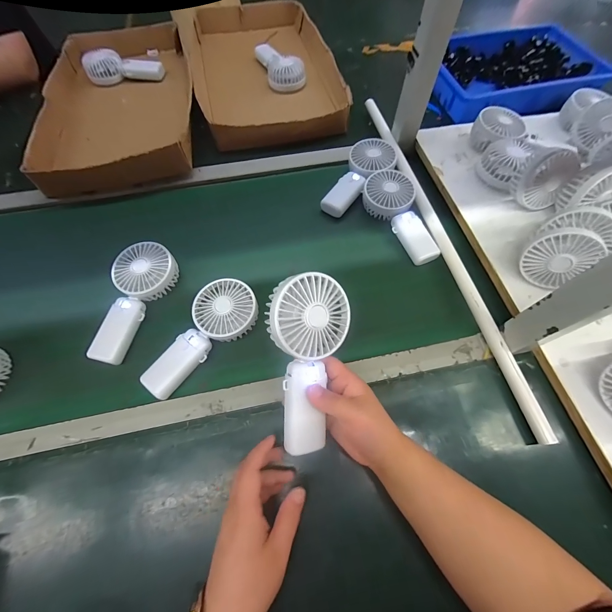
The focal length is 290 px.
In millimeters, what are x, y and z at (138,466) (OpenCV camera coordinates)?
(-197, 189, 343)

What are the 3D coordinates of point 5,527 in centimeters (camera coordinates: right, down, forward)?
(-32.8, 24.2, 31.9)

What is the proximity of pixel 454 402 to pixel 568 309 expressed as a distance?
0.164 m

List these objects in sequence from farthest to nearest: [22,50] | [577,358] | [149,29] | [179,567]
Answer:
[149,29]
[22,50]
[577,358]
[179,567]

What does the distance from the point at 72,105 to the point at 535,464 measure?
101.4 cm

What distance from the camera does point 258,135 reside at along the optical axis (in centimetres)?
57.9

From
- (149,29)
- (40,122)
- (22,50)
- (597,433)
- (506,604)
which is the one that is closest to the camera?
(506,604)

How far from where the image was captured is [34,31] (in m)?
0.810

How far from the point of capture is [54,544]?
0.308 metres

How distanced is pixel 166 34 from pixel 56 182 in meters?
0.548

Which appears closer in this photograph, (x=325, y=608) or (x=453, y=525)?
(x=453, y=525)

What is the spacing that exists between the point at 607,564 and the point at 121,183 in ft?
2.821

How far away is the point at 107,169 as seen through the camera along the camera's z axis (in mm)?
514

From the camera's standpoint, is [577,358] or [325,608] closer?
[325,608]

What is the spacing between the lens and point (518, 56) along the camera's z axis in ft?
2.313

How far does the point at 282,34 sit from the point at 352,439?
1006 millimetres

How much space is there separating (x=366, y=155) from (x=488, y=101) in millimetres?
295

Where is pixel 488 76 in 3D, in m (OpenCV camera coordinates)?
(0.425, -0.534, 0.678)

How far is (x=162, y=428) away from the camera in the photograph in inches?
13.91

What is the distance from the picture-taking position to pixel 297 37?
784mm

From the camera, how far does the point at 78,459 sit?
0.340 m

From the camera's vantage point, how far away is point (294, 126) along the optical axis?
0.579 metres
